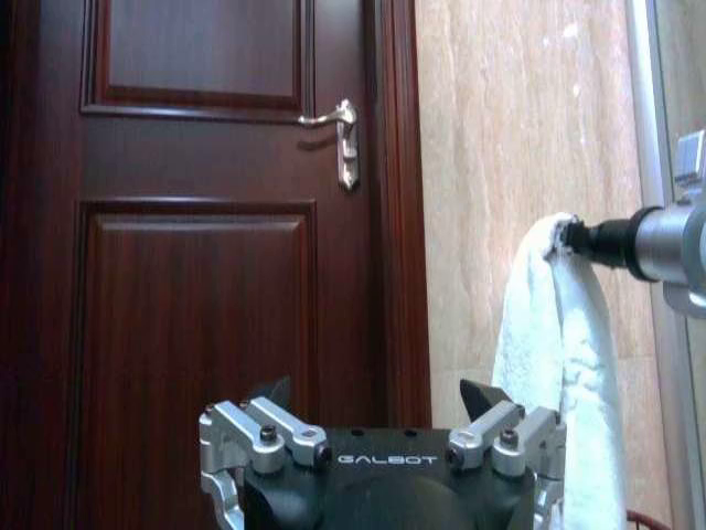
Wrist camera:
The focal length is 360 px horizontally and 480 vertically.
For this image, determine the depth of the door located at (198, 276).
27.1 in
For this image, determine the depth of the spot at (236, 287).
27.5 in
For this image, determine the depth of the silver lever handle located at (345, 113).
30.0 in
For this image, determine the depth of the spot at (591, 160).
29.4 in
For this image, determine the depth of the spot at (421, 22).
28.2 in
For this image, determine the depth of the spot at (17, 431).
24.0 in
